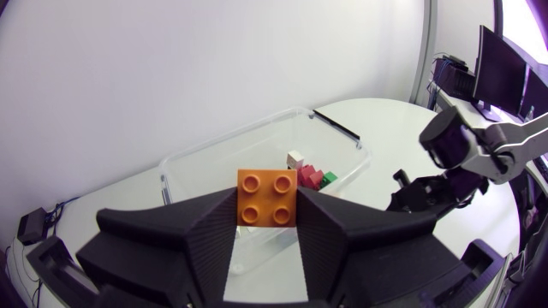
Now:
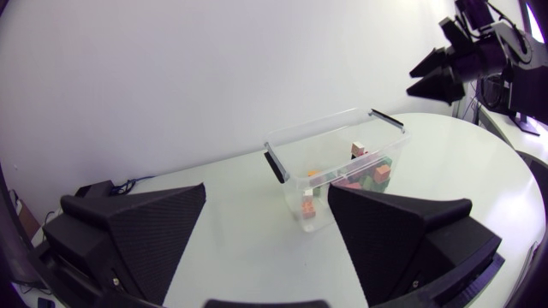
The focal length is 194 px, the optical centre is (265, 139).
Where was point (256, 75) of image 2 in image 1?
[164, 67]
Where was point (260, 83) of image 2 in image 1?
[170, 76]
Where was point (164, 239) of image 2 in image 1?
on the gripper
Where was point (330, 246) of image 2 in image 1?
[267, 291]
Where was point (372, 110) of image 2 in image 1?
[315, 112]
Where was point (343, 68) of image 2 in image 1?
[279, 48]
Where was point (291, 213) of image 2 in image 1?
hidden
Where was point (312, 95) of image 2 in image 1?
[239, 84]
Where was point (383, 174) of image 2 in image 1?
hidden
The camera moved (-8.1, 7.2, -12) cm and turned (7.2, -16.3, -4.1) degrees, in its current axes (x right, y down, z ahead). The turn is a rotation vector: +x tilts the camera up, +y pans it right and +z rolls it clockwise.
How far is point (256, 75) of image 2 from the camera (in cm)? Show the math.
Same point in image 1: (164, 67)
Lens distortion: too large to triangulate
Estimated depth ≈ 60.4 cm
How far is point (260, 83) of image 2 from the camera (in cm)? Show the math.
Same point in image 1: (170, 76)
Lens distortion: too large to triangulate
Estimated depth ≈ 61.8 cm
